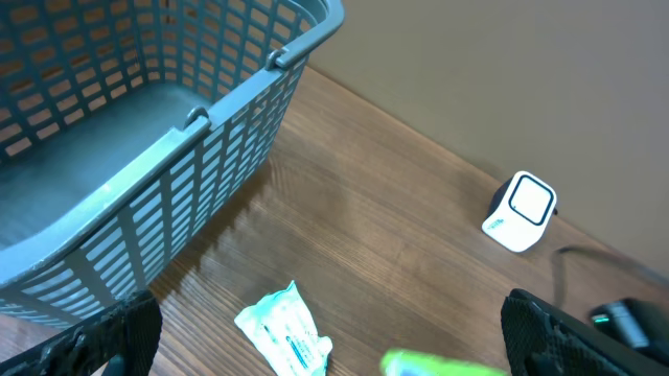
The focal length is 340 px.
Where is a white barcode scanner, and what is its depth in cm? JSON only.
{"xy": [524, 203], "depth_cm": 60.6}
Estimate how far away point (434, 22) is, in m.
0.59
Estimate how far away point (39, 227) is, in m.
0.40
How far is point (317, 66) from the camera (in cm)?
76.0
